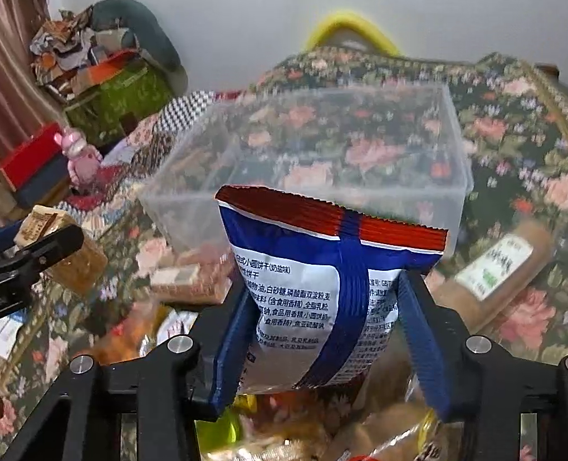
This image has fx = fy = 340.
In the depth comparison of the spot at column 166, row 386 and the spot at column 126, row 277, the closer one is the spot at column 166, row 386.
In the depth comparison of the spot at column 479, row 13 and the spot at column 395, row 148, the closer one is the spot at column 395, row 148.
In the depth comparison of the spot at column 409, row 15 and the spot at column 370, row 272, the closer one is the spot at column 370, row 272.
